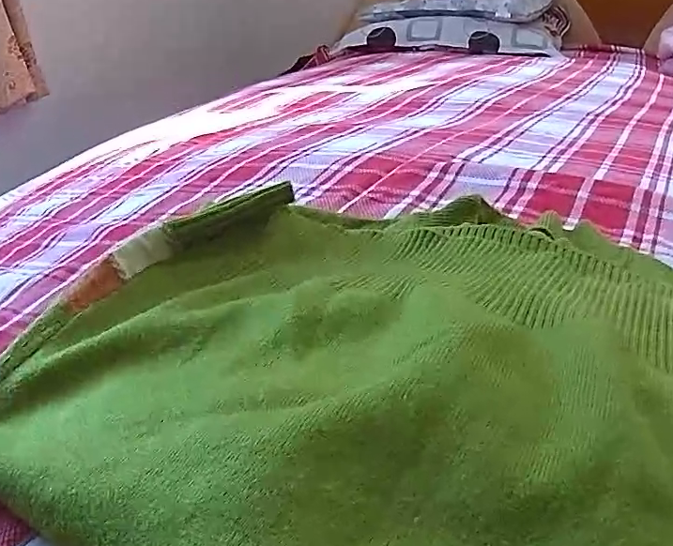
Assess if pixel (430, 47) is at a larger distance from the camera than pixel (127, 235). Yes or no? Yes.
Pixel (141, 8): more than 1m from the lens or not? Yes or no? Yes.
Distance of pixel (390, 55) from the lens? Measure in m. 1.39
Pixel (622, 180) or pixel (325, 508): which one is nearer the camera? pixel (325, 508)
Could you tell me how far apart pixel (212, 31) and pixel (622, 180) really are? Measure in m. 1.91
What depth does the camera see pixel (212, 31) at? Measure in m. 2.02
